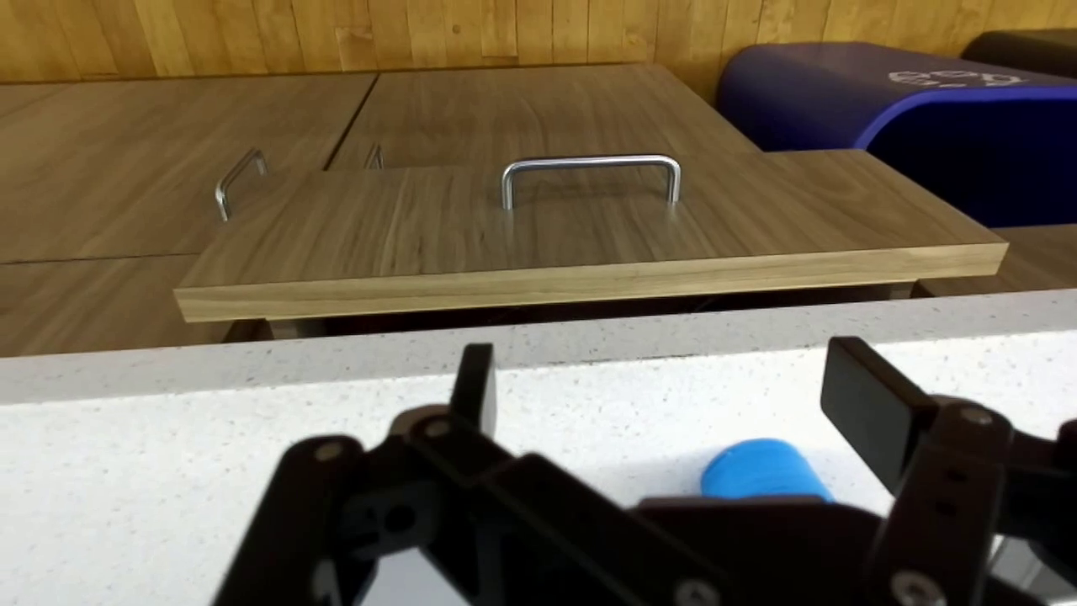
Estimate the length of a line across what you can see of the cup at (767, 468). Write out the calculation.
Actual size ≈ 5.7 cm
Endpoints: (704, 468), (814, 469)
Size in the image = √((814 − 704)² + (469 − 468)²) = 110 px
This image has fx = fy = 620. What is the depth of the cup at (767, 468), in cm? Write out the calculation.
Distance from the camera = focal length × actual size / size in the image = 620 × 5.7 / 110 = 32.1 cm
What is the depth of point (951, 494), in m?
0.089
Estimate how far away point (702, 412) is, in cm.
30.3
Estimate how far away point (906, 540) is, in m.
0.078
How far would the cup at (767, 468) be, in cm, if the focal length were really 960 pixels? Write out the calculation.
Distance from the camera = focal length × actual size / size in the image = 960 × 5.7 / 110 = 49.7 cm
